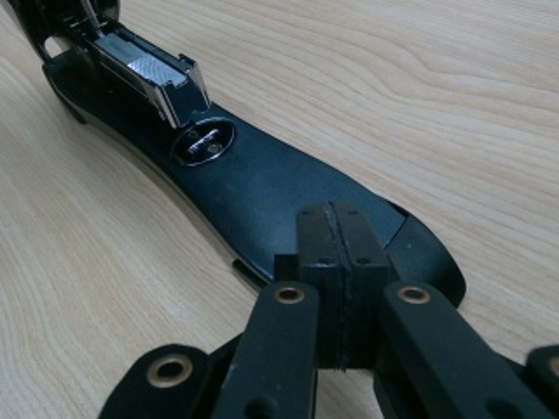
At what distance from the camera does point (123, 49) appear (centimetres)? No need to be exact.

16 centimetres

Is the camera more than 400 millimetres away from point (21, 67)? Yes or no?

No

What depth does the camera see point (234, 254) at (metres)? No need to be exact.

0.13 metres

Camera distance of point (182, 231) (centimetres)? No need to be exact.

15 centimetres

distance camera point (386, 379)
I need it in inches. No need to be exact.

3 inches

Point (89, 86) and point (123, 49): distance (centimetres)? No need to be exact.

4 centimetres

